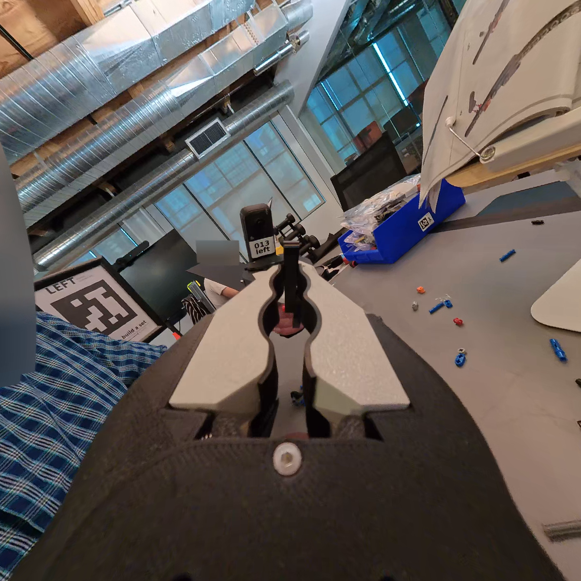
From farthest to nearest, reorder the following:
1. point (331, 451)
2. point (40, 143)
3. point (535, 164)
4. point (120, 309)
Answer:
point (40, 143), point (120, 309), point (535, 164), point (331, 451)

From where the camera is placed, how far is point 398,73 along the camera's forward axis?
4.725 metres

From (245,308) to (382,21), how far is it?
251.31 inches

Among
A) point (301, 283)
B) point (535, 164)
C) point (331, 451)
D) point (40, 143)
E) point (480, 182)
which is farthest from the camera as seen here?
point (40, 143)

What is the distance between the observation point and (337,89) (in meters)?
4.869

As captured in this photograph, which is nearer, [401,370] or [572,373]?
[401,370]

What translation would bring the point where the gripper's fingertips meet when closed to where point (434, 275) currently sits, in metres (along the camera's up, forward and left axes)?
(0.013, 0.300, -0.267)

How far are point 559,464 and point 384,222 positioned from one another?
1.640 feet

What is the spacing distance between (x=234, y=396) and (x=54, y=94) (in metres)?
3.169

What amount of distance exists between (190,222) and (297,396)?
5106mm

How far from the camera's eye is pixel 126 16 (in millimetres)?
2024

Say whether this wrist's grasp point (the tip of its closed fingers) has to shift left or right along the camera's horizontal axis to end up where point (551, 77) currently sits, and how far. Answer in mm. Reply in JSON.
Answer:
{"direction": "right", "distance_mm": 178}

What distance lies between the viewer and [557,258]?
0.305 m

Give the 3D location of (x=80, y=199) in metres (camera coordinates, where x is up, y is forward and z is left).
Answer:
(1.427, 3.837, 3.313)

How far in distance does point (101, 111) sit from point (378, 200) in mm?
3690

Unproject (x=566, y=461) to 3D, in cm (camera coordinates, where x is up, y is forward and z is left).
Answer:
(-11.6, 16.5, -18.7)

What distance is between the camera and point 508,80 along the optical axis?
0.632ft

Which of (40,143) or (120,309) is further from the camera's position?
(40,143)

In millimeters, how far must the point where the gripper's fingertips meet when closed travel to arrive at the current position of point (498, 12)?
295

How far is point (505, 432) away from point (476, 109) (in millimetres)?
290

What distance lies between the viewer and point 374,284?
58.7cm

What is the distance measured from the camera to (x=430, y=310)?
37.2 centimetres

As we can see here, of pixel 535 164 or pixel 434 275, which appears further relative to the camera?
pixel 434 275

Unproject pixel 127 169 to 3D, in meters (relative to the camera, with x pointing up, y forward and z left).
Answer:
(1.986, 4.005, 2.677)

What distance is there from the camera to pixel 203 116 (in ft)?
13.367

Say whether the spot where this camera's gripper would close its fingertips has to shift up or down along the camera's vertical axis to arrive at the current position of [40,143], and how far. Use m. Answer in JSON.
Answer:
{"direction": "up", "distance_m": 1.325}

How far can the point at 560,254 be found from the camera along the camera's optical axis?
1.013 ft
